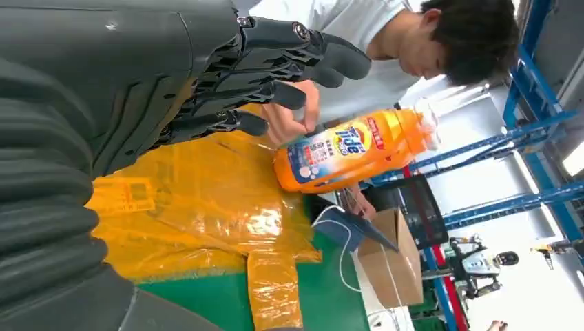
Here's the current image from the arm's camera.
Measured from the camera, the farther of the spot at (420,54) and the spot at (335,164) is the spot at (420,54).
The distance from the camera to the spot at (484,41) is 51.6 cm.
From the look of it, the spot at (312,150) is 48.0 cm from the camera.
The scene depth at the spot at (452,54) is 54.2 cm.
The estimated distance from the spot at (452,54) to the spot at (259,142) is 39.2 cm.
The spot at (259,142) appears at a camera distance of 48.5 cm.
